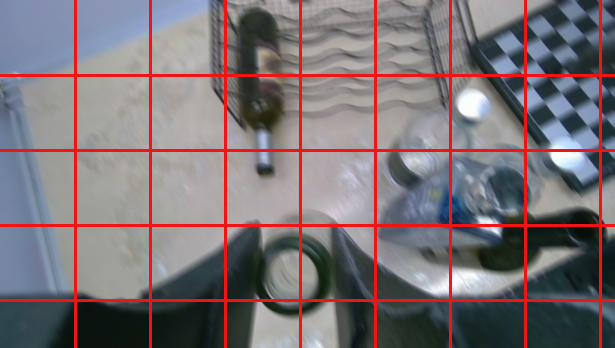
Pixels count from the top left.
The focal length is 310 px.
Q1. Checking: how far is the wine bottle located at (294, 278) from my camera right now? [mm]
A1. 114

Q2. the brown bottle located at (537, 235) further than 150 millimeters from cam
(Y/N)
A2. Y.

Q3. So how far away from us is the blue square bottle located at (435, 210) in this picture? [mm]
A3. 255

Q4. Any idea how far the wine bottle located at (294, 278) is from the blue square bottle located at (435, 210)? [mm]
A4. 177

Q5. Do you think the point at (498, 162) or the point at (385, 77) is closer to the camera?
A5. point at (498, 162)

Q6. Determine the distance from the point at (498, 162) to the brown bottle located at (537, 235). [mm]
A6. 143

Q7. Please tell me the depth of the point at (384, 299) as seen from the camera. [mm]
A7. 67

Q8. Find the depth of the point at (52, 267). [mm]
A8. 523

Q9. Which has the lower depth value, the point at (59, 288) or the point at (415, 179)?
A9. point at (415, 179)

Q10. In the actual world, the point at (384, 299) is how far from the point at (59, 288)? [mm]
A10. 643

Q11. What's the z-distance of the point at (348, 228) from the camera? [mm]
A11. 516

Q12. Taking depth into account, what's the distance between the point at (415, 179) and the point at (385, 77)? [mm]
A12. 236

